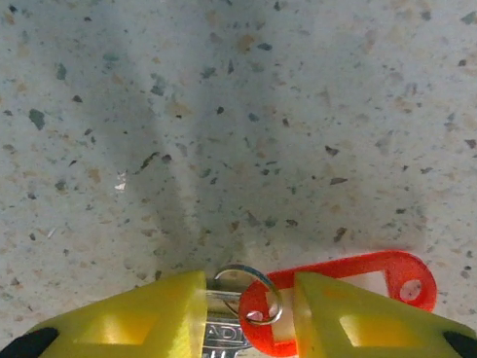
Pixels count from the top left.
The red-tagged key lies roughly 0.039 m from the fingertips.
